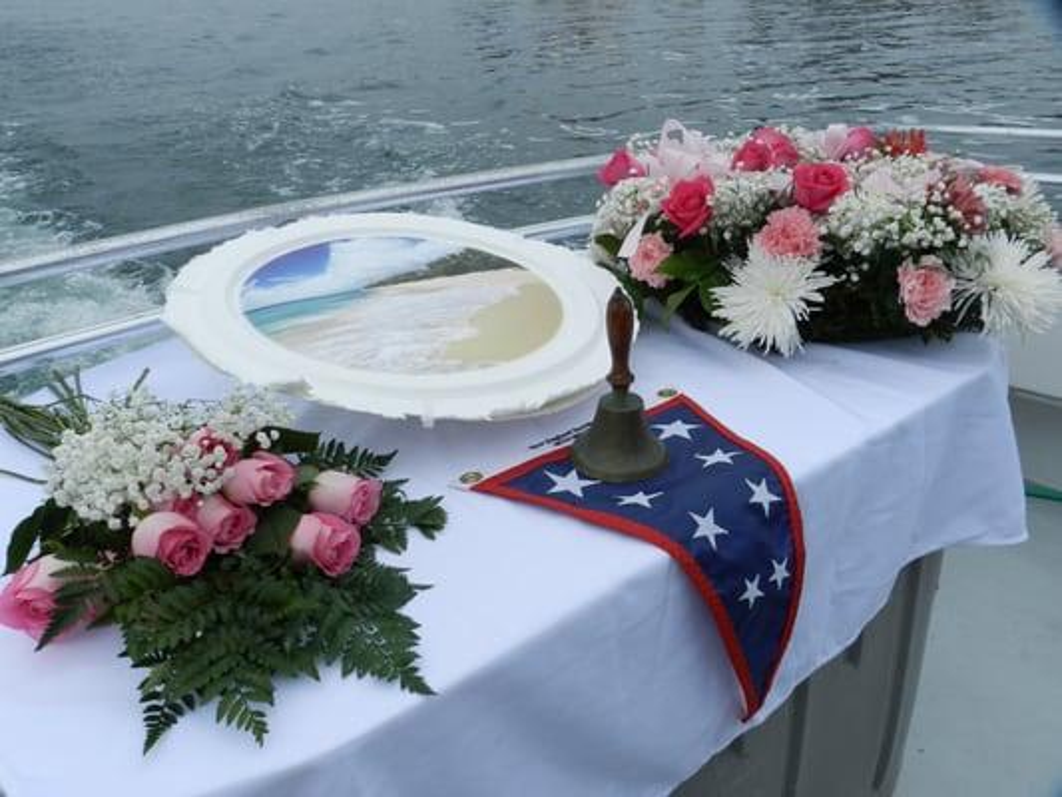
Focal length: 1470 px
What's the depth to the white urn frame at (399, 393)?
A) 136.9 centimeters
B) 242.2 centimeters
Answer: A
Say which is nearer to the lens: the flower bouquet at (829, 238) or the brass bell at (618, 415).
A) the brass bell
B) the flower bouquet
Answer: A
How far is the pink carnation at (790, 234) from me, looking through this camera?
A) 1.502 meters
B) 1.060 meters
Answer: A
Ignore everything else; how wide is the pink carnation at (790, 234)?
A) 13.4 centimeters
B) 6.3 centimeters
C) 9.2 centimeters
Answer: B
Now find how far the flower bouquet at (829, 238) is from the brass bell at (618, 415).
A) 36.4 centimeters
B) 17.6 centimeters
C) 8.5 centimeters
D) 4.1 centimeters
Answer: A
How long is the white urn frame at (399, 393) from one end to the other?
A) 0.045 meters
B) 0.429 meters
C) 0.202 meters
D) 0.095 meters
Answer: B
